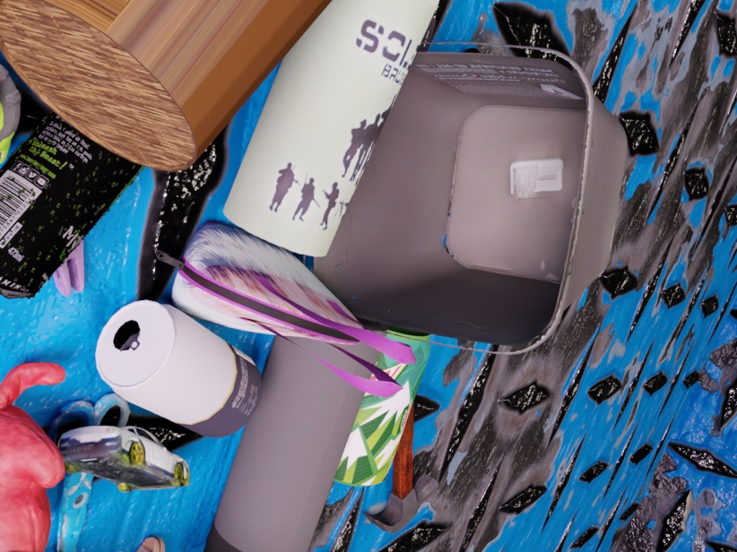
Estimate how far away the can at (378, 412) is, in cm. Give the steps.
Edge pixels: (411, 333), (358, 486)
Physical size ≈ 14.3 cm
Size in the image = √((411 − 358)² + (486 − 333)²) = 162 px
Focal length ≈ 820 px
Distance = focal length × physical size ÷ size in the image = 820 × 14.3 ÷ 162 = 72.4 cm
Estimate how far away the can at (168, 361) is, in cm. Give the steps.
Edge pixels: (105, 324), (248, 419)
Physical size ≈ 11.3 cm
Size in the image = √((248 − 105)² + (419 − 324)²) = 172 px
Distance = focal length × physical size ÷ size in the image = 820 × 11.3 ÷ 172 = 53.9 cm
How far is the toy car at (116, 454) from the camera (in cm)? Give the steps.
Edge pixels: (64, 462), (187, 463)
Physical size ≈ 8.0 cm
Size in the image = √((187 − 64)² + (463 − 462)²) = 123 px
Distance = focal length × physical size ÷ size in the image = 820 × 8.0 ÷ 123 = 53.3 cm
